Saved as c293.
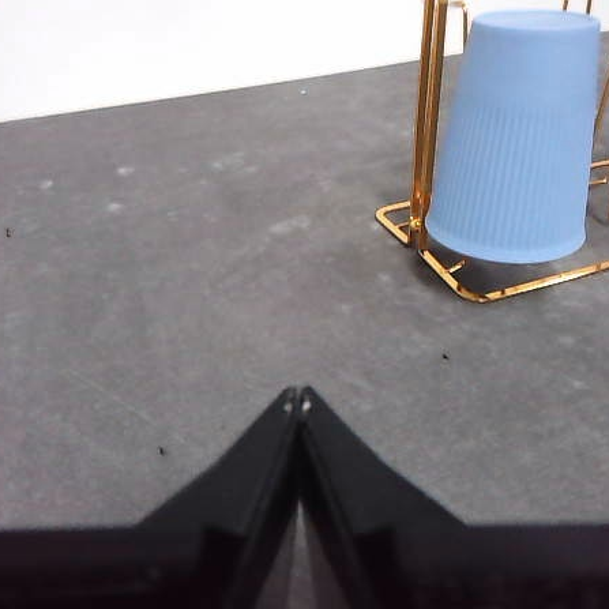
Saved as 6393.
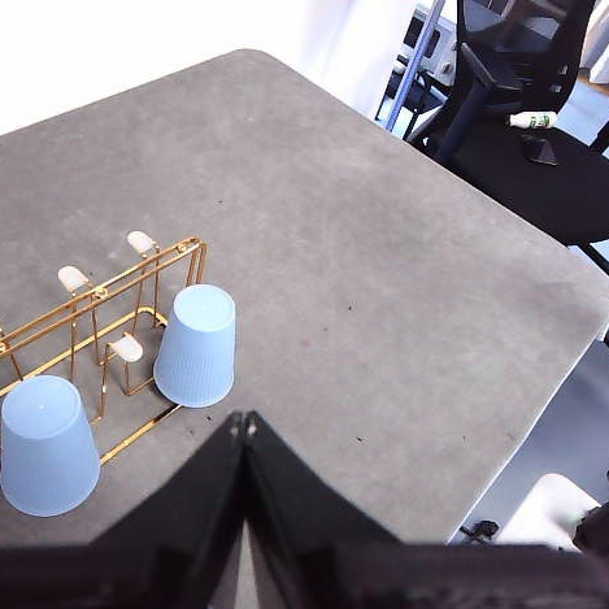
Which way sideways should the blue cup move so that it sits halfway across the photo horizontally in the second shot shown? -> right
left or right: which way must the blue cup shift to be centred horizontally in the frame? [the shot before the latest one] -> left
